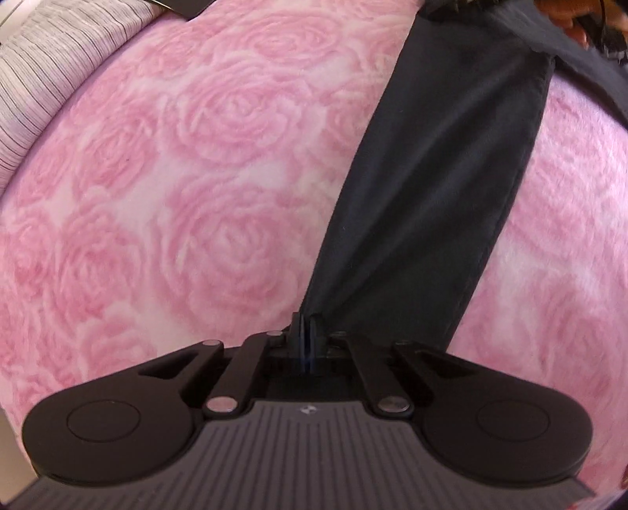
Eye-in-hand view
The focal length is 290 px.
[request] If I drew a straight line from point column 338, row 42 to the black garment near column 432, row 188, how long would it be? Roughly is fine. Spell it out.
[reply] One hundred forty-seven millimetres
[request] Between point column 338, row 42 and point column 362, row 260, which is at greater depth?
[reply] Point column 338, row 42
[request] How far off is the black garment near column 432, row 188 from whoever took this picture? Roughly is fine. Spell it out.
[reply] One hundred thirty-four millimetres
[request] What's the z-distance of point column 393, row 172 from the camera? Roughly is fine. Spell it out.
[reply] One hundred thirty-five millimetres
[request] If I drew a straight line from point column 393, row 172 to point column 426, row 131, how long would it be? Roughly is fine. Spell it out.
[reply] Thirty-three millimetres
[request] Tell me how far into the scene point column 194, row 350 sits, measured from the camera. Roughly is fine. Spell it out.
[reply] Eighty-seven millimetres
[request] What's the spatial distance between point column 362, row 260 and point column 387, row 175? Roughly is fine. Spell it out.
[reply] Forty-three millimetres
